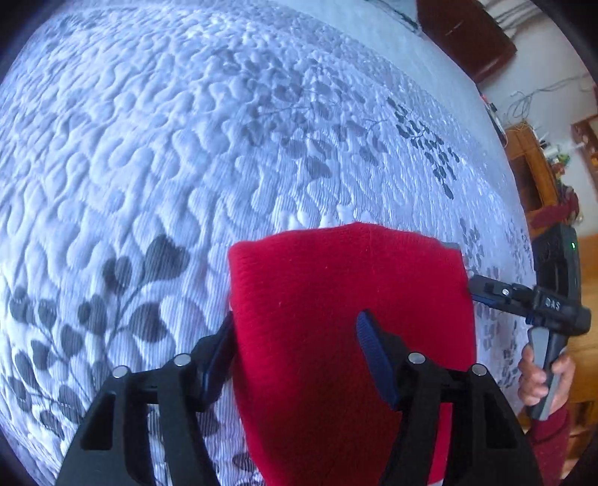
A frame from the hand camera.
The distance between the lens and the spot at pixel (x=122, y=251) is 9.9 centimeters.
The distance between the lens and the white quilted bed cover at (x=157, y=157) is 11.7 centimeters.
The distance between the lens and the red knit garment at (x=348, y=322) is 12.5 centimeters.
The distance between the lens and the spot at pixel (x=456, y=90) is 52.1 centimeters.
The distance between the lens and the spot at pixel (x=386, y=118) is 25.7 centimeters.
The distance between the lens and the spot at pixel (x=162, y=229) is 11.3 centimeters.
